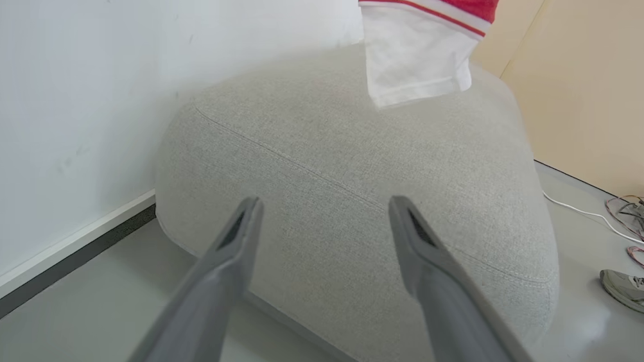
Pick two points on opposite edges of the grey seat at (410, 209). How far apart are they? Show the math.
Actual size ≈ 50.6 cm
Edges: (213, 87), (556, 300)
Size in pixels = √((556 − 213)² + (300 − 87)²) = 404 px
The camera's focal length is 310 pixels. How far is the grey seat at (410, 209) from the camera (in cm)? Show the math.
Depth = focal length × actual size ÷ size in pixels = 310 × 50.6 ÷ 404 = 38.8 cm
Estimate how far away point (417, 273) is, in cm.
8.1
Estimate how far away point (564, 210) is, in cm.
120.4
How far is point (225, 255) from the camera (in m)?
0.08
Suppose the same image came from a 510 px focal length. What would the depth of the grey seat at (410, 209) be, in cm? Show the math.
Depth = focal length × actual size ÷ size in pixels = 510 × 50.6 ÷ 404 = 63.9 cm
